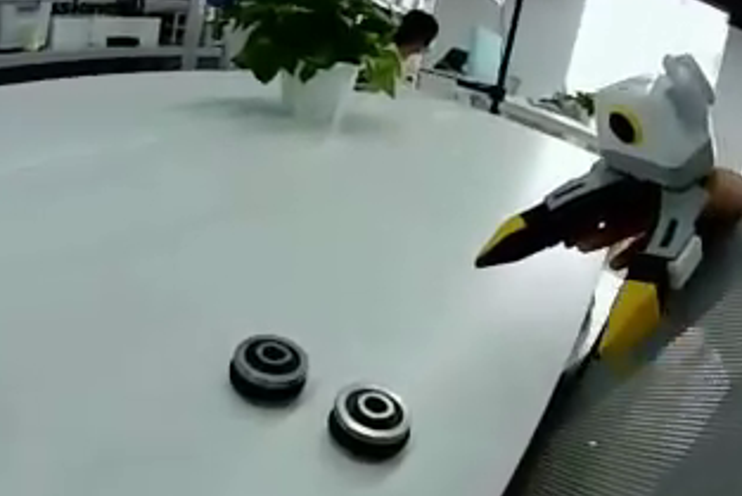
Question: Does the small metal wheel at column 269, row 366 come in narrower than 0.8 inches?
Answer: No.

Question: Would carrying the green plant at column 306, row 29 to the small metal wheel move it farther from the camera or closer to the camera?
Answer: Closer.

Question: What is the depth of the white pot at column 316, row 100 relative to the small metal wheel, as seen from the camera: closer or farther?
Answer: Farther.

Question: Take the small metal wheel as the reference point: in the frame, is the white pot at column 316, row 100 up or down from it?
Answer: Up.

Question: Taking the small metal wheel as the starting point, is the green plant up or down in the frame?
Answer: Up.

